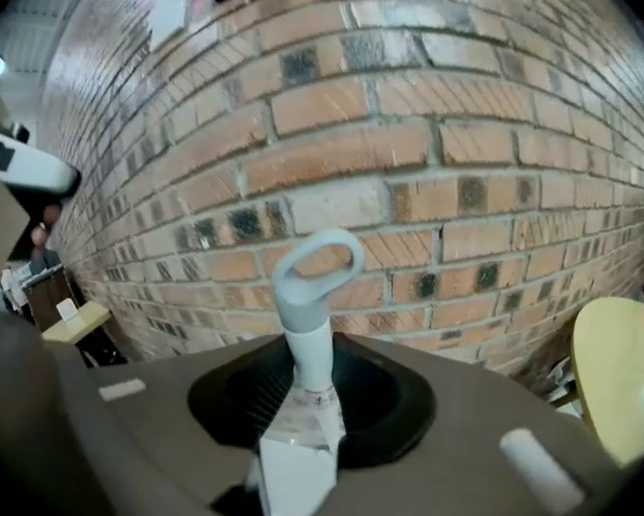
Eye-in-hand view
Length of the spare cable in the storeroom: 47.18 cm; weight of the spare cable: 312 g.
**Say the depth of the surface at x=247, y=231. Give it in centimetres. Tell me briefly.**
Approximately 23.7 centimetres.

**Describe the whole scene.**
A wide-angle view shows a grey surface in front of a wall of orange and pale bricks with some dark patches. In the middle, a light grey and white handle with a loop at its end stands in front of a black object. There are white pieces on the surface to either side, a yellow rounded shape at the right edge, and part of a room visible on the left.

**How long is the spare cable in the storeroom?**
47.18 cm

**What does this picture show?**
It shows a light grey handle with a looped end and a black object on a grey surface, in front of a brick wall.

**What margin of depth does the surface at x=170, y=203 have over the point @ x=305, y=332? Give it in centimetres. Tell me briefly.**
15.1 centimetres more distance.

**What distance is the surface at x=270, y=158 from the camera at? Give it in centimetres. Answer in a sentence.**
I'd estimate 19.2 centimetres.

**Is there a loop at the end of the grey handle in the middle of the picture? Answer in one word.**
Yes

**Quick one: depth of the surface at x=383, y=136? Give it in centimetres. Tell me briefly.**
Estimated at 16.3 centimetres.

